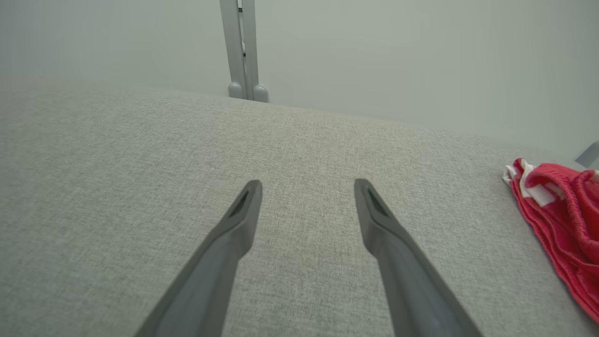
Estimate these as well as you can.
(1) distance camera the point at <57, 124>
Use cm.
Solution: 22.9 cm.
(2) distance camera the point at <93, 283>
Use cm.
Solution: 12.3 cm.
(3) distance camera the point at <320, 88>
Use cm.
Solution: 59.9 cm.
